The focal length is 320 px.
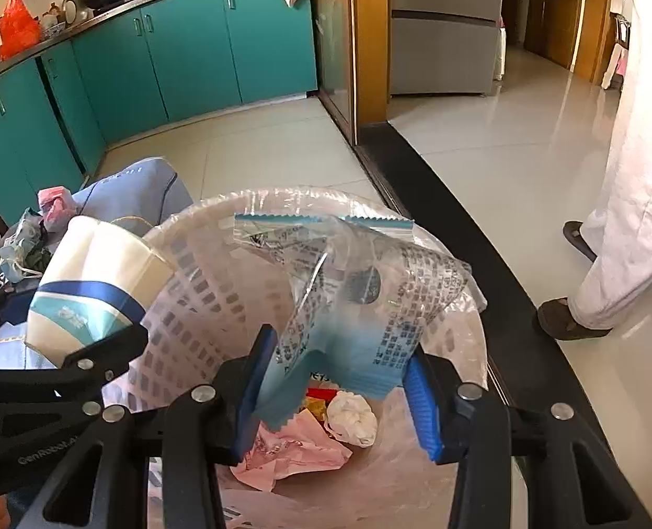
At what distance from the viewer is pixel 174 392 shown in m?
0.270

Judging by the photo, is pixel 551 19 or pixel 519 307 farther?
pixel 551 19

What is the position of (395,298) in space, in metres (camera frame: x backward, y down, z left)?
(-0.093, 0.010, -0.020)

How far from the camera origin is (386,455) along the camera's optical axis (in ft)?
0.768

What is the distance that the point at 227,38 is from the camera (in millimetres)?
1242

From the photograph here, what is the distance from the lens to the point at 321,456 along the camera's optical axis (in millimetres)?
301

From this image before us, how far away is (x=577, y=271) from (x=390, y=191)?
0.662m

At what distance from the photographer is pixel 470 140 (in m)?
1.252

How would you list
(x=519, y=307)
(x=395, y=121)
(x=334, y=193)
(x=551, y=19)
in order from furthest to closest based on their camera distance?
(x=551, y=19) → (x=395, y=121) → (x=519, y=307) → (x=334, y=193)

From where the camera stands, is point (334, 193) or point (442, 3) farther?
point (442, 3)

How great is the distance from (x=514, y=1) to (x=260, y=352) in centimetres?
489.8

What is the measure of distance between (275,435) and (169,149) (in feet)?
4.867

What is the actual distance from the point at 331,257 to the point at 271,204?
193mm

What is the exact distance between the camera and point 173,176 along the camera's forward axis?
0.454 m

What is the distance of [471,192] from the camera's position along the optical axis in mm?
1009

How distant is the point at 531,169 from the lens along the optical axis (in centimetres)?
110.0

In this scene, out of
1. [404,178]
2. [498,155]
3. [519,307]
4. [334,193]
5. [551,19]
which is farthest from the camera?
[551,19]

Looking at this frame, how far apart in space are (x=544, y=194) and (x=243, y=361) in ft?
4.181

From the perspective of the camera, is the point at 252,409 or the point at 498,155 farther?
the point at 498,155

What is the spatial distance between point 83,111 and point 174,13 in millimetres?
669

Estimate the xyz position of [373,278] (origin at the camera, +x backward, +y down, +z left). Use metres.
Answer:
(-0.093, 0.004, -0.014)

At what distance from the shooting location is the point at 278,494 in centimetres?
26.2

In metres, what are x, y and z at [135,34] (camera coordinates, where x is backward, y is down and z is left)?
(-1.060, -1.107, 0.954)
